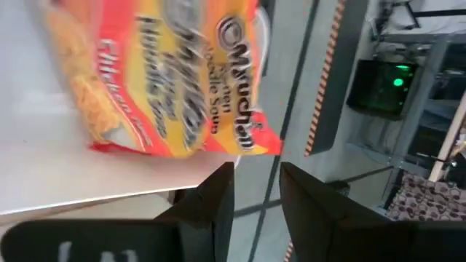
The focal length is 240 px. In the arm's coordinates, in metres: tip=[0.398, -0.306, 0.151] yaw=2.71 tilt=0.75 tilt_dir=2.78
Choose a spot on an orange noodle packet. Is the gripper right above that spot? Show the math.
Orange noodle packet: pixel (164, 80)
Where the gripper would land: (182, 137)
Error right in the picture ≈ -0.009 m
Error up in the picture ≈ 0.038 m
Picture right, in the arm's axes = (cos(yaw), sin(yaw)) = (cos(2.71), sin(2.71)) = (-0.908, 0.418)
Picture up, in the arm's axes = (-sin(yaw), cos(yaw)) = (-0.418, -0.908)
Move = error right × picture right + error up × picture up = -0.009 × (-0.908, 0.418) + 0.038 × (-0.418, -0.908) = (-0.008, -0.038) m
New position = tip + move = (0.398, -0.306) + (-0.008, -0.038) = (0.390, -0.344) m
Distance to move = √((-0.008)² + (-0.038)²) = 0.039 m
Lined up (within 0.02 m)? 0.039 ≥ 0.02, so no
